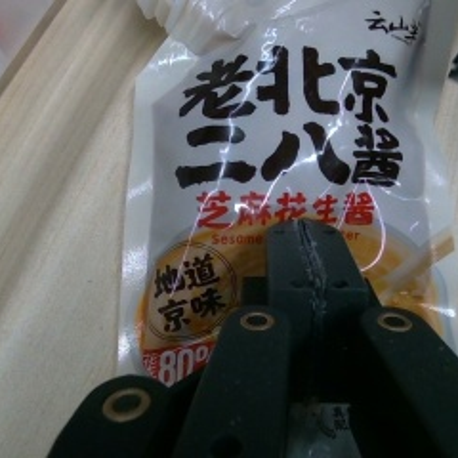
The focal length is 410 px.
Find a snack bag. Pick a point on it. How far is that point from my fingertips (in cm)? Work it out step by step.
Where the fingertips would meet: pixel (301, 252), depth ≈ 11.2 cm
Snack bag: pixel (285, 132), depth ≈ 8.8 cm
Ahead = object depth - fingertip depth = 8.8 - 11.2 = -2.4 cm
Right of the fingertips ≈ -0.6 cm
Down from the fingertips ≈ -2.7 cm
Straight-line distance = sqrt(ahead^2 + right^2 + down^2) = sqrt((-2.4)^2 + (-0.6)^2 + (-2.7)^2) = 3.7 cm
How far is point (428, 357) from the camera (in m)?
0.059
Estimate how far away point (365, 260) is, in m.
0.089
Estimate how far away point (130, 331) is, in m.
0.103
